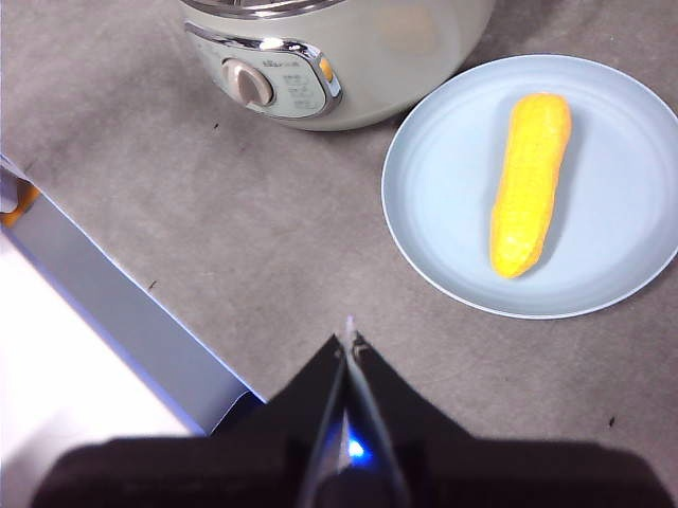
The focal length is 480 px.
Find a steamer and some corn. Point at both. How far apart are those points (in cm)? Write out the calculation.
Steamer: pixel (403, 64), depth ≈ 33.1 cm
Corn: pixel (529, 183), depth ≈ 31.2 cm
Difference in the image plane ≈ 11.7 cm
Depth difference = 33.1 - 31.2 = 1.9 cm
Straight-line distance = sqrt(difference in the image plane^2 + depth difference^2) = sqrt(11.7^2 + 1.9^2) = 11.9 cm
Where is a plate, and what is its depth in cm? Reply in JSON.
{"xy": [625, 212], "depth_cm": 31.9}
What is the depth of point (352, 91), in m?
0.337
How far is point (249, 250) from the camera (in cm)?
39.0
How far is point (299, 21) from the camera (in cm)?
28.8
